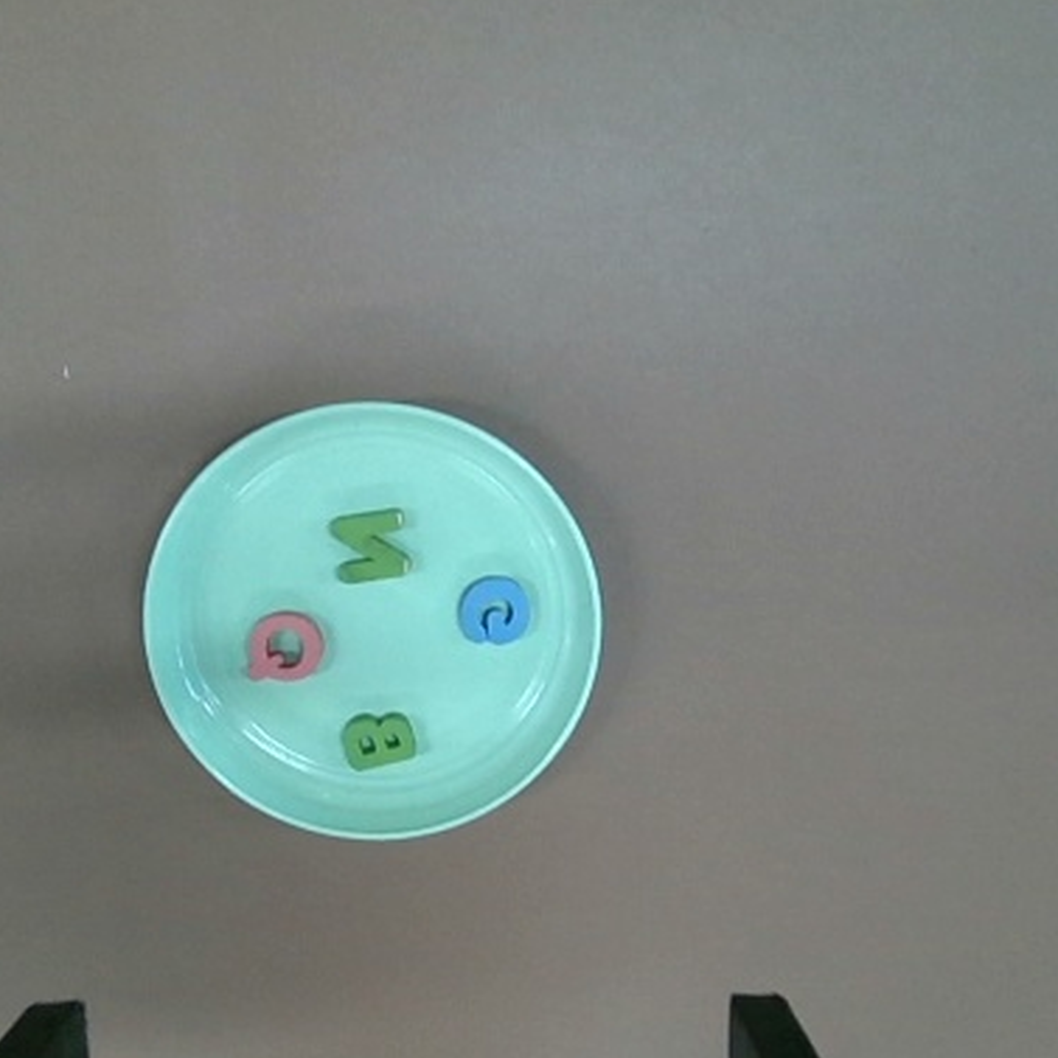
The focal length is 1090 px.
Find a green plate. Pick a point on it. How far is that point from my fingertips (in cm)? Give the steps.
Where the fingertips would meet: pixel (409, 1017), depth: about 16.4 cm
Green plate: pixel (206, 677), depth: about 48.7 cm
Ahead = object depth - fingertip depth = 48.7 - 16.4 = 32.3 cm
Right of the fingertips: about -11.2 cm
Down from the fingertips: about -3.5 cm
Distance = sqrt(ahead^2 + right^2 + down^2) = sqrt(32.3^2 + (-11.2)^2 + (-3.5)^2) = 34.4 cm
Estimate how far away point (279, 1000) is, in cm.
54.9
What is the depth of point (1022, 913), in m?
0.55
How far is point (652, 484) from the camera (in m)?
0.48
